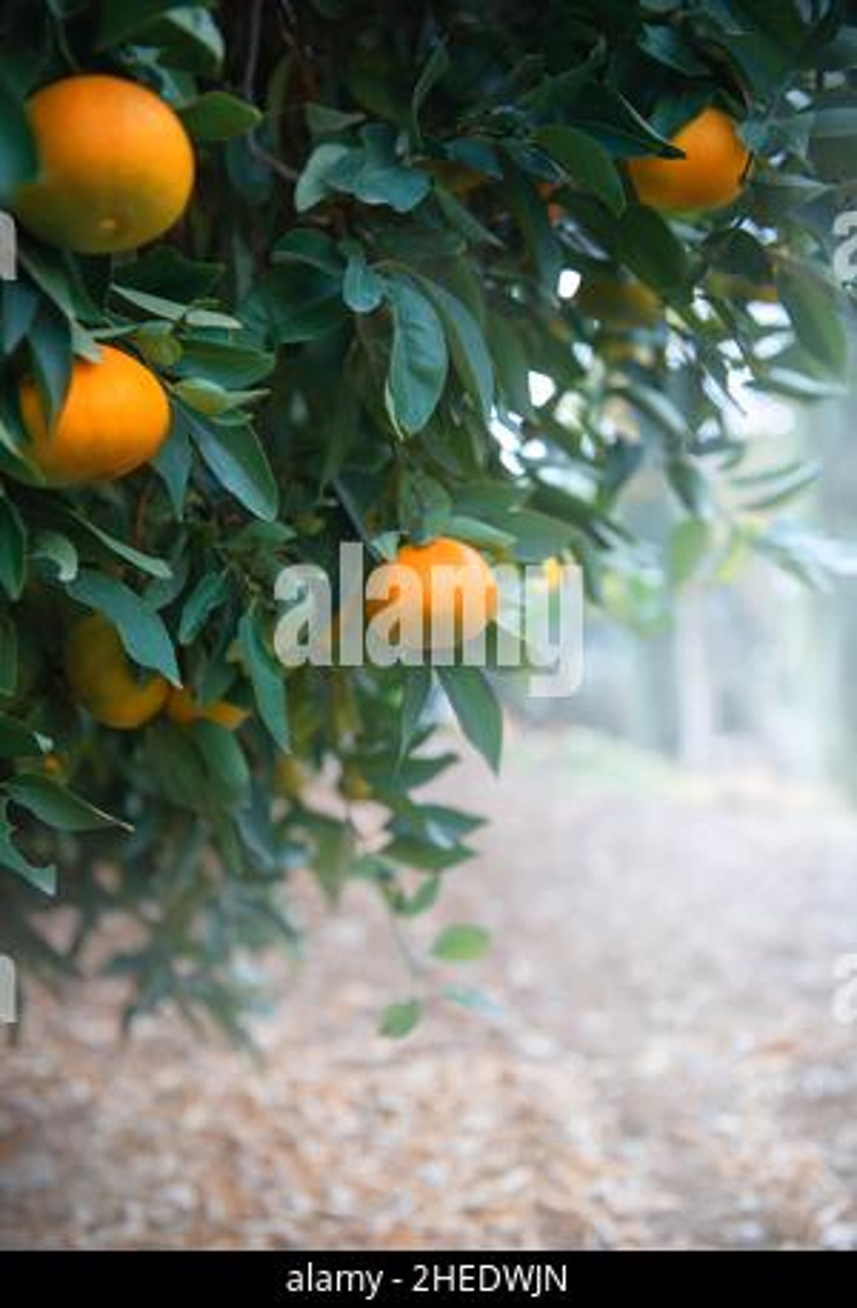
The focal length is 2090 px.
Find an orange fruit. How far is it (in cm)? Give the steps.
Pixel: (104, 167)
Endpoints: (95, 252), (112, 78)
Apparent size = √((112 − 95)² + (252 − 78)²) = 175 px
Physical size ≈ 6.6 cm
Distance from the camera = focal length × physical size ÷ apparent size = 2090 × 6.6 ÷ 175 = 78.8 cm
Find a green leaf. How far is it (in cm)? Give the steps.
Pixel: (415, 358)
Endpoints: (407, 281), (415, 429)
Apparent size = √((415 − 407)² + (429 − 281)²) = 148 px
Physical size ≈ 6.6 cm
Distance from the camera = focal length × physical size ÷ apparent size = 2090 × 6.6 ÷ 148 = 93.2 cm
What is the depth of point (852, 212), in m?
1.012
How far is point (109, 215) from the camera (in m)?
0.796
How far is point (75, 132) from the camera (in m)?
0.781
